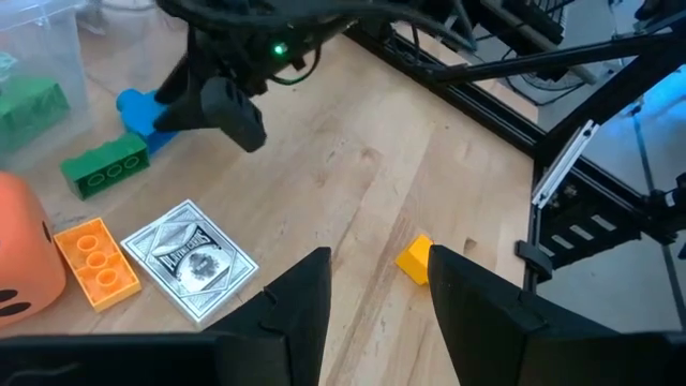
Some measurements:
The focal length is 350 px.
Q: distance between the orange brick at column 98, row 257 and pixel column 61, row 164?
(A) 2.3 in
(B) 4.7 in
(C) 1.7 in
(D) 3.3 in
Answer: (D) 3.3 in
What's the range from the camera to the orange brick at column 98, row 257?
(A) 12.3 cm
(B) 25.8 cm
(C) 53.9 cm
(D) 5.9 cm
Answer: (B) 25.8 cm
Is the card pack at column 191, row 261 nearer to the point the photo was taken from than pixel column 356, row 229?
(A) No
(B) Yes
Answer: (B) Yes
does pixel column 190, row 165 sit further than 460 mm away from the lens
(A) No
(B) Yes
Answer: (A) No
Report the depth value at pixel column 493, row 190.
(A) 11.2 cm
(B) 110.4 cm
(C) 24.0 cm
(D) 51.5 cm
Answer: (D) 51.5 cm
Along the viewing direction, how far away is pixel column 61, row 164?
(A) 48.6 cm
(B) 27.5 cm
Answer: (B) 27.5 cm
